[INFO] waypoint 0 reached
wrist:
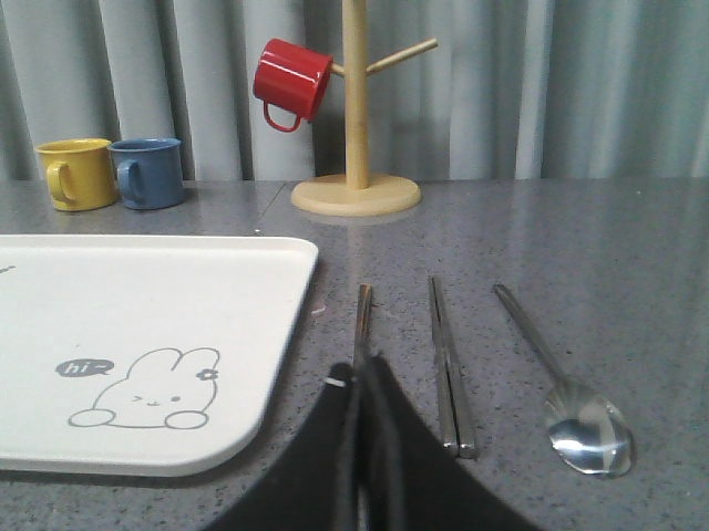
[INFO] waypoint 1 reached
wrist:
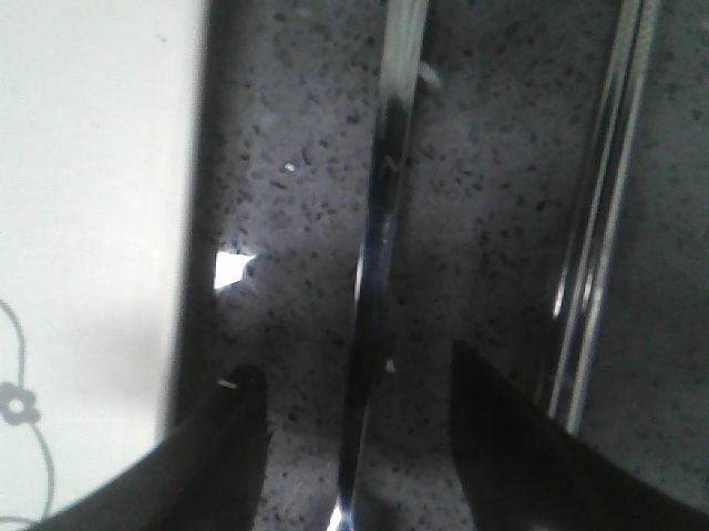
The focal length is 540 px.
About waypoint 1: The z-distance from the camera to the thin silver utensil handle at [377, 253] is 0.13m.
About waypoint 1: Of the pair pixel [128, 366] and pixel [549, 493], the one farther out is pixel [128, 366].
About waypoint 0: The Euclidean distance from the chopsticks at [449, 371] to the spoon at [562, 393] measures 0.06m.
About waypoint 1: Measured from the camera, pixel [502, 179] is 0.13m away.
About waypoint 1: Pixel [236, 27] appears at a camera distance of 0.12m.
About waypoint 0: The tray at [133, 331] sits 0.34m from the camera.
